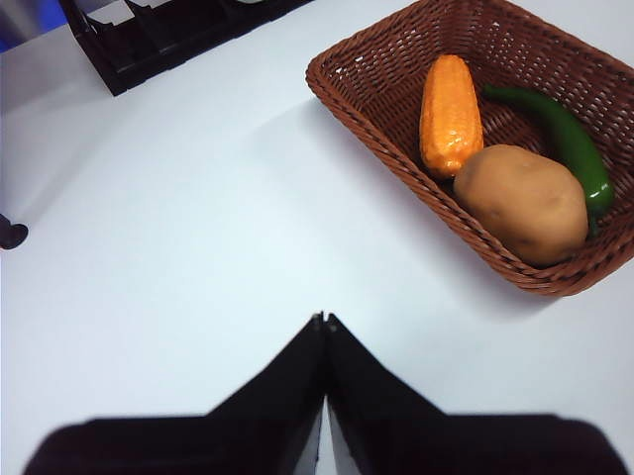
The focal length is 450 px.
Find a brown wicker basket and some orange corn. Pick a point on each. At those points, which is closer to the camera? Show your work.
Brown wicker basket: pixel (376, 69), depth ≈ 42.6 cm
Orange corn: pixel (448, 113), depth ≈ 35.6 cm
Compare the depths: 35.6 < 42.6
Closer to the camera: orange corn
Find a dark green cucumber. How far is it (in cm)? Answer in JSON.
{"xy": [560, 139], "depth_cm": 35.5}
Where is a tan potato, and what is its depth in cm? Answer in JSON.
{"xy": [522, 203], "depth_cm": 28.6}
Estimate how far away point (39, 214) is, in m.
0.44
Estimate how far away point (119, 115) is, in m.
0.51
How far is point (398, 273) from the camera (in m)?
0.35
